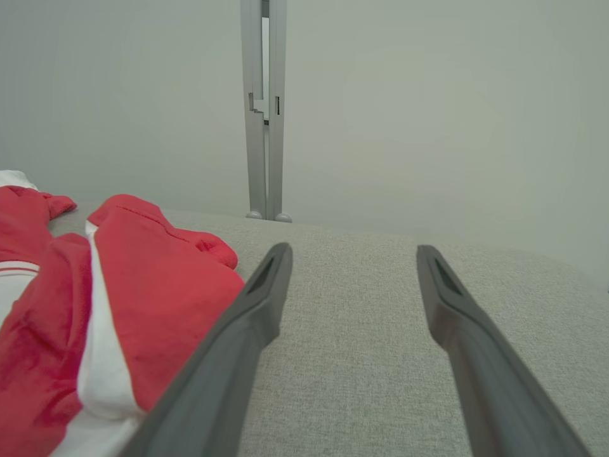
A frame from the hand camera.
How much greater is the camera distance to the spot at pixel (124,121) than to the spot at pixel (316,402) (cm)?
49.4 centimeters

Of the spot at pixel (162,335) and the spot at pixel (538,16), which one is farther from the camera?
the spot at pixel (538,16)

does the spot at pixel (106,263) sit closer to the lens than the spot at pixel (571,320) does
yes

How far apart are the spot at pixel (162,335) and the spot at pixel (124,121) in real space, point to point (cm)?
69.0 centimeters

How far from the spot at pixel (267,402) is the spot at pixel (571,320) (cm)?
31.5 centimeters

